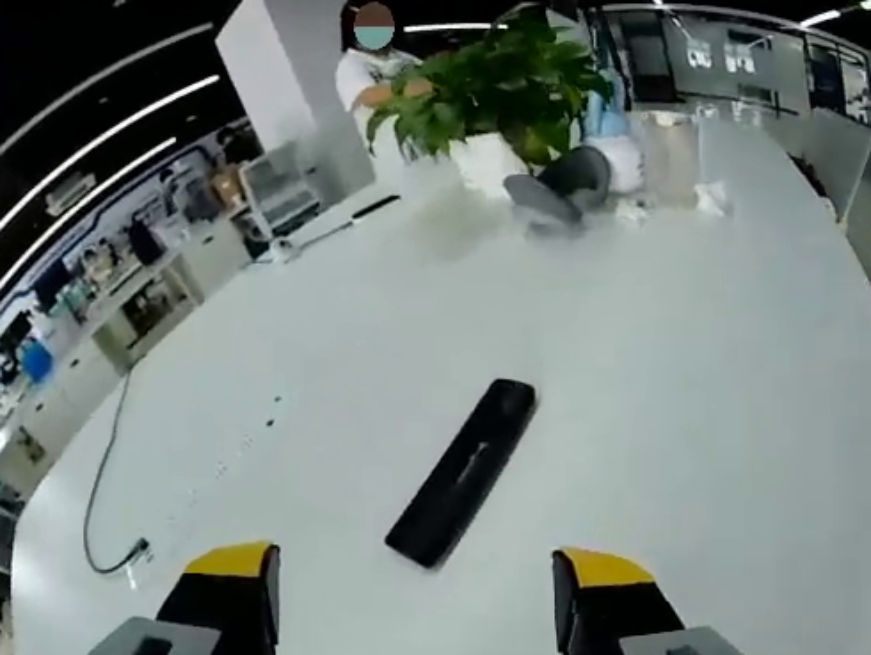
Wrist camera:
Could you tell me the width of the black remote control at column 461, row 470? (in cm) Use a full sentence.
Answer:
Measured across, the black remote control at column 461, row 470 comes to 4.1cm.
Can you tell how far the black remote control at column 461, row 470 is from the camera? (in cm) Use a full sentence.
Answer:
The black remote control at column 461, row 470 sits 24.3cm from the camera.
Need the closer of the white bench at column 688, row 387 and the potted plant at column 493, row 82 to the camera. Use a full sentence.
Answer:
In this photo, of the white bench at column 688, row 387 and the potted plant at column 493, row 82, the one closer to the camera is the white bench.
